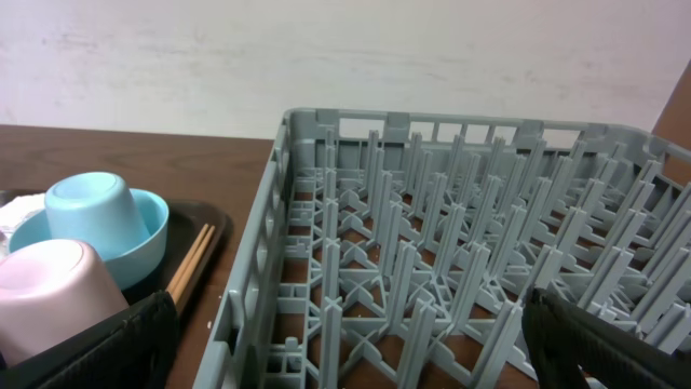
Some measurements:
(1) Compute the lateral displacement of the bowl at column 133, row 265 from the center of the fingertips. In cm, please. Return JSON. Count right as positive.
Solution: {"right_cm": -17}
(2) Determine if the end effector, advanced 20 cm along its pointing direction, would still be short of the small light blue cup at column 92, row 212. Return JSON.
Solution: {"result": false}
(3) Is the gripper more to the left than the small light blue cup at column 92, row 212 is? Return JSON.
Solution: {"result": false}
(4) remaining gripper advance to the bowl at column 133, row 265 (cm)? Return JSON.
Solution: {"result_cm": 16}
